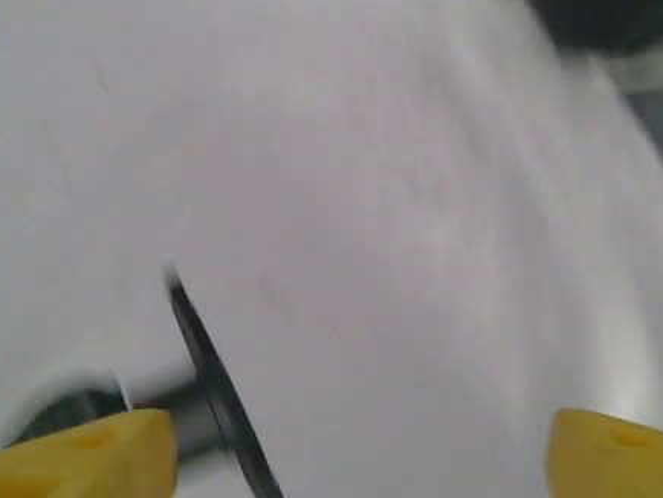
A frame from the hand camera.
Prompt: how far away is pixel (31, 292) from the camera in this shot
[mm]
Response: approximately 275 mm

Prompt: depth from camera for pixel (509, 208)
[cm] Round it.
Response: approximately 24 cm

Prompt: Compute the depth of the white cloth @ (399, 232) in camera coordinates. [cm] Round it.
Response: approximately 24 cm

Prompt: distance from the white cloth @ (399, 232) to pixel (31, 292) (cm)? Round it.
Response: approximately 17 cm

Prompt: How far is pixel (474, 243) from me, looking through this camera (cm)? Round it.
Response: approximately 24 cm

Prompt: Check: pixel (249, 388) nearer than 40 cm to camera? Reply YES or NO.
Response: YES

